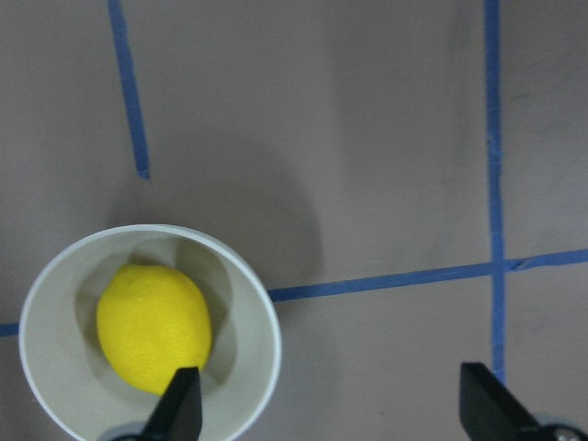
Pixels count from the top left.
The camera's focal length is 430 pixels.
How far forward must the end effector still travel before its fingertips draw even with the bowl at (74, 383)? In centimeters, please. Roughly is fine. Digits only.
11
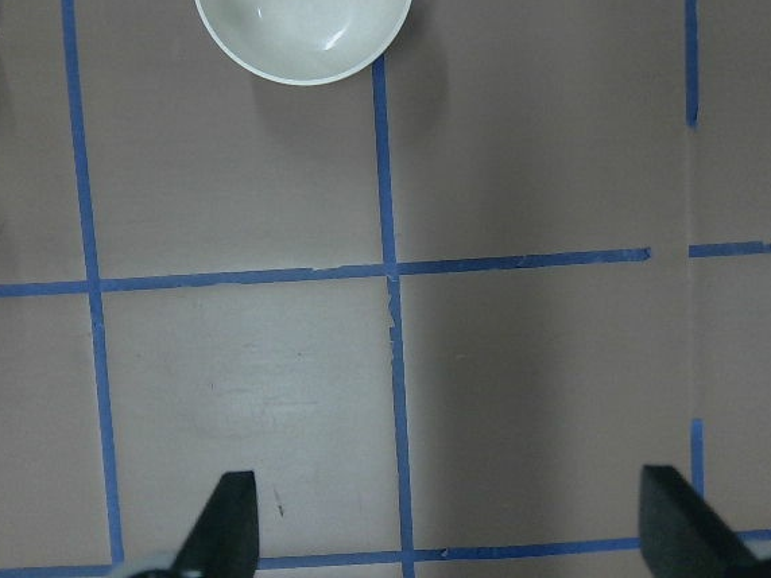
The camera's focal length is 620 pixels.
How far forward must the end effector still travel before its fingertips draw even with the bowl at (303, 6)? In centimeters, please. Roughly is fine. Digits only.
34
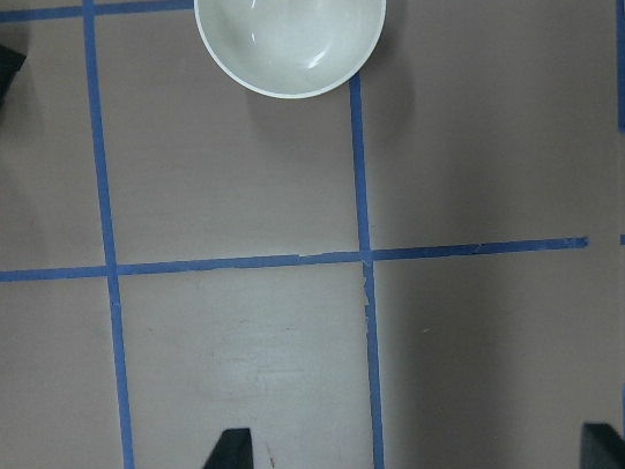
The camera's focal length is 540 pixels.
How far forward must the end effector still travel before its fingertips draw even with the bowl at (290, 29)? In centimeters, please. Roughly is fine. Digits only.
34
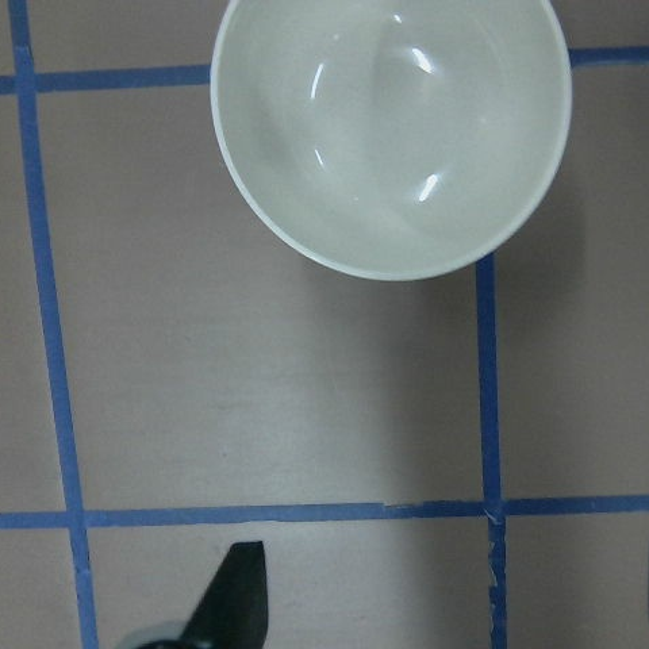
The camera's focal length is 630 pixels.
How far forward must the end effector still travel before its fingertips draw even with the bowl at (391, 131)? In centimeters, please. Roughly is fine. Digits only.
18
